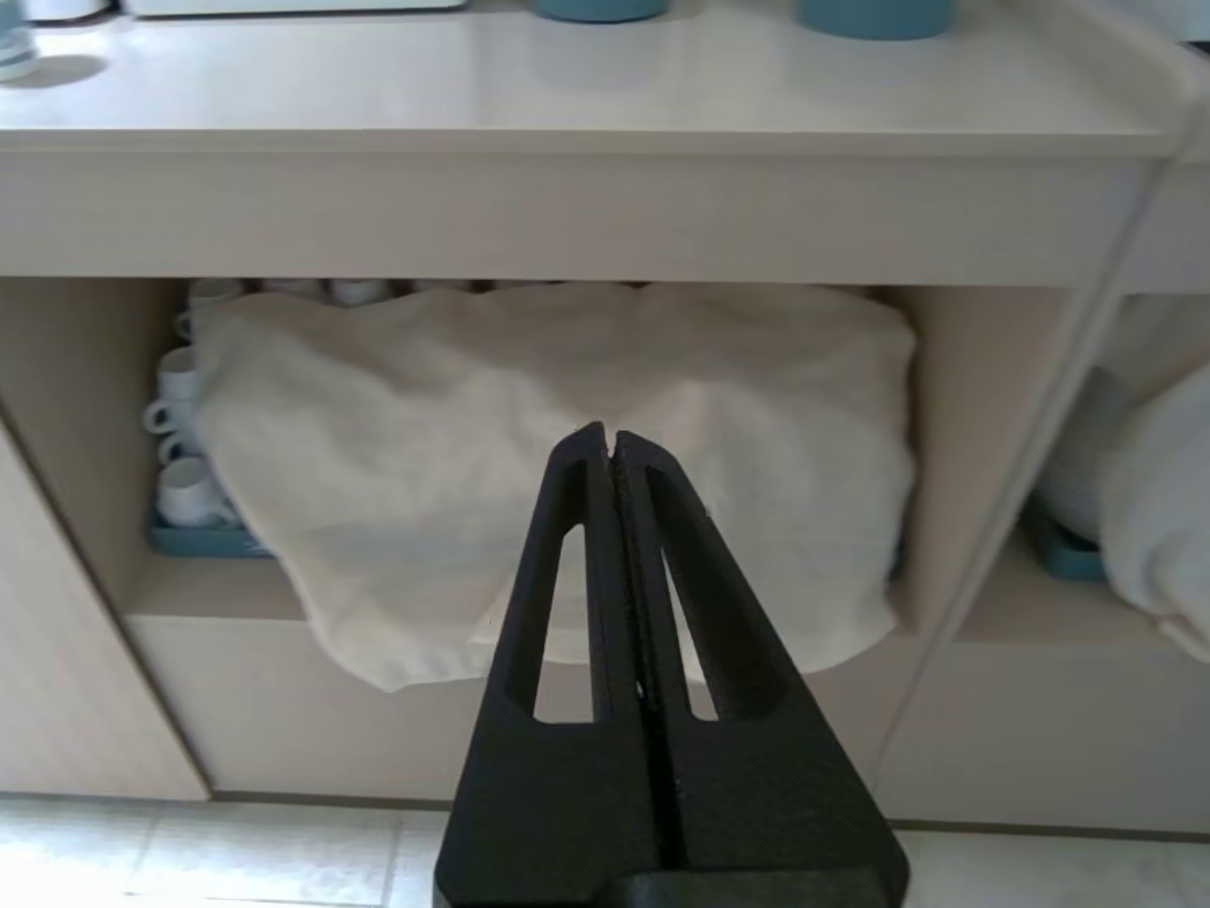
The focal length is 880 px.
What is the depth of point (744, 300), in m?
0.88
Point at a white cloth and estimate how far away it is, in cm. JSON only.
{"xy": [387, 412], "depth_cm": 85.4}
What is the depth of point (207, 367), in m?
0.90
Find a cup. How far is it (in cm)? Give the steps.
Pixel: (190, 493)
Edges: (198, 458), (198, 526)
Size in pixels = 526 - 458 = 68 px
True size ≈ 7.2 cm
Depth = focal length × true size / size in pixels = 880 × 7.2 / 68 = 93.2 cm
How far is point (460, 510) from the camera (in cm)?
87.2
